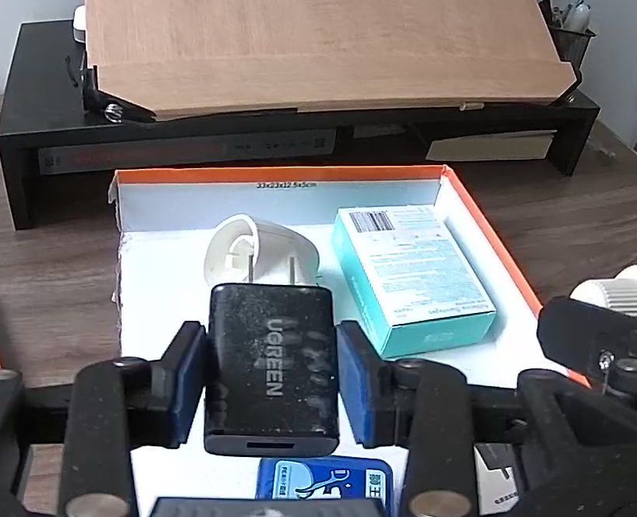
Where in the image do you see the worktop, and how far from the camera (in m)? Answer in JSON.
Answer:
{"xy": [25, 264], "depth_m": 0.334}

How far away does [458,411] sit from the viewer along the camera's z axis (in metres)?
0.090

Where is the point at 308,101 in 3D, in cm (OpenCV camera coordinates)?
(-0.6, -9.6, 35.0)

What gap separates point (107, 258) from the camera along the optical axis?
35.1 cm

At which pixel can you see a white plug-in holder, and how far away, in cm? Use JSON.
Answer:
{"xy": [263, 260], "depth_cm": 29.6}

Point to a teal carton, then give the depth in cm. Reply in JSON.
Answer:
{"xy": [411, 283], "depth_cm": 33.0}

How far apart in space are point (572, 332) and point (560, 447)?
7.8 centimetres

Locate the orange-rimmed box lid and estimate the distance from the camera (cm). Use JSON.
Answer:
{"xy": [500, 248], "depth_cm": 34.0}

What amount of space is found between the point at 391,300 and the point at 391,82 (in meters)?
0.151

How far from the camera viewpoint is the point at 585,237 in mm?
448

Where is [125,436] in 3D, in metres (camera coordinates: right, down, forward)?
(-0.028, 0.027, 0.079)

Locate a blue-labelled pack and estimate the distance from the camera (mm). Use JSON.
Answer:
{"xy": [325, 480], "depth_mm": 234}

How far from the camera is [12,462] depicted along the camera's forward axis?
7.6cm

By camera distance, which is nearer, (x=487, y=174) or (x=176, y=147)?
(x=176, y=147)

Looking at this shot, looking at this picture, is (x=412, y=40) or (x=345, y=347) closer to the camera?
(x=345, y=347)

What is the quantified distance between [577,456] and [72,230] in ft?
1.161

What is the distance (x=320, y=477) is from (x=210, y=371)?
0.121 meters

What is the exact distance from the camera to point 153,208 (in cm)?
35.6

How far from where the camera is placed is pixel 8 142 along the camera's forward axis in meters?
0.308

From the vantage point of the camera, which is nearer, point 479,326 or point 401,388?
point 401,388

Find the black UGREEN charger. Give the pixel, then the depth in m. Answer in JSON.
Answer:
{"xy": [272, 365], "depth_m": 0.140}

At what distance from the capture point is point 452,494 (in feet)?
0.222

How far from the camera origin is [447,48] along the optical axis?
0.417 meters
